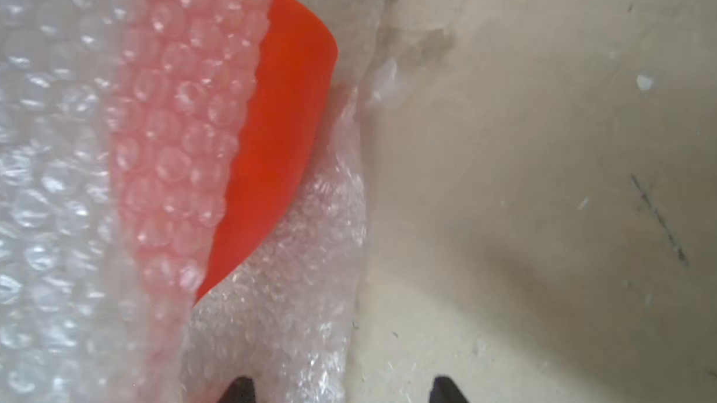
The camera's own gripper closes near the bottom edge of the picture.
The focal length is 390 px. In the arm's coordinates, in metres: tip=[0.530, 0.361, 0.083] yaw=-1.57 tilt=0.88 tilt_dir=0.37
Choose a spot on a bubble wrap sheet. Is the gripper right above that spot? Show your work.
Bubble wrap sheet: pixel (21, 42)
Spot straight below the gripper: (408, 372)
Error right in the image ≈ -0.047 m
Error up in the image ≈ 0.068 m
Image right, in the arm's axes = (cos(yaw), sin(yaw)) = (cos(-1.57), sin(-1.57)) = (0.001, -1.000)
Image up, in the arm's axes = (-sin(yaw), cos(yaw)) = (1.000, 0.001)
Move = error right * image right + error up * image up = -0.047 * (0.001, -1.000) + 0.068 * (1.000, 0.001) = (0.068, 0.047) m
New position = tip + move = (0.530, 0.361) + (0.068, 0.047) = (0.598, 0.408) m
Distance to move = sqrt(0.068^2 + 0.047^2) = 0.083 m
Lined up (within 0.02 m)? 0.083 >= 0.02, so no
